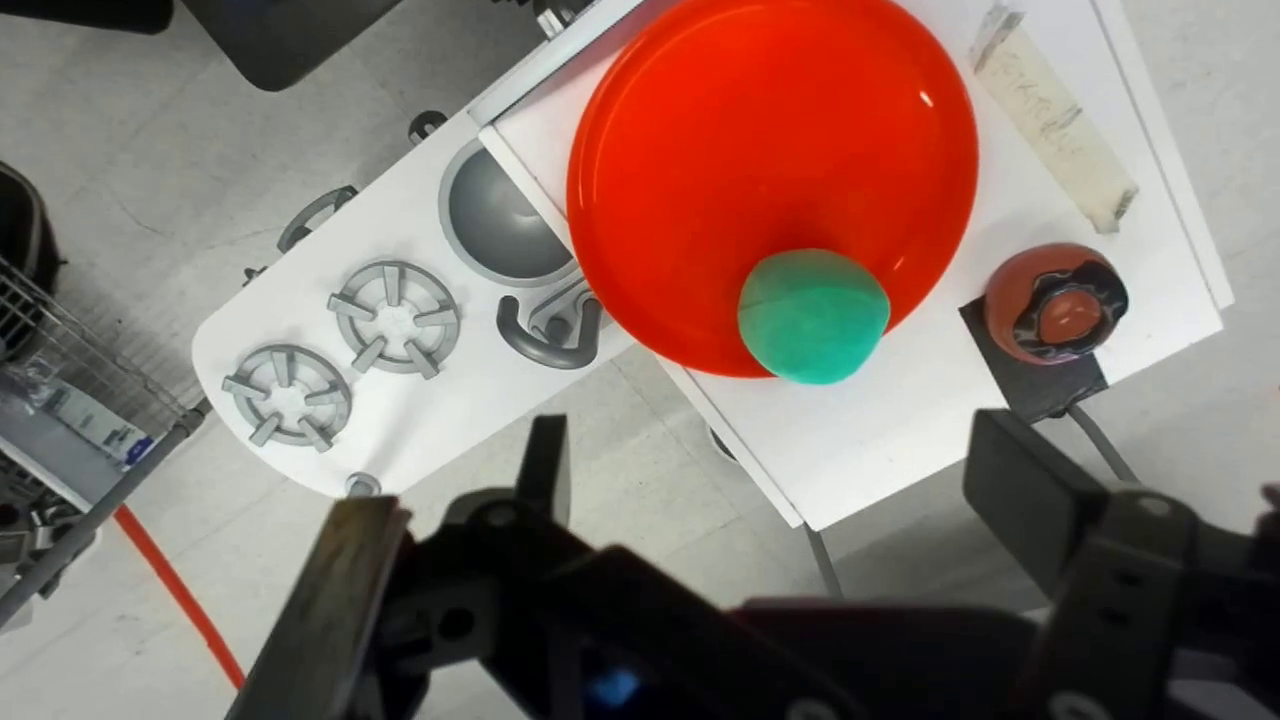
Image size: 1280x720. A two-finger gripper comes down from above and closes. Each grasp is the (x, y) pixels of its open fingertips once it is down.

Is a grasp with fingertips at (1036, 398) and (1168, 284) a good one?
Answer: No

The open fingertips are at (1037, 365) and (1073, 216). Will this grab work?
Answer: Yes

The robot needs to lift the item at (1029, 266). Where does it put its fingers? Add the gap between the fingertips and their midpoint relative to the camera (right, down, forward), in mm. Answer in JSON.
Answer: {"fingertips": [[979, 354], [1113, 233]], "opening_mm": 82, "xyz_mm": [202, -31, 365]}

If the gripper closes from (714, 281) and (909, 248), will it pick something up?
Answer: No

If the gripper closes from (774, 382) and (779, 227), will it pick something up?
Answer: Yes

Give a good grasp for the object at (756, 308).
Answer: [[723, 322], [897, 291]]

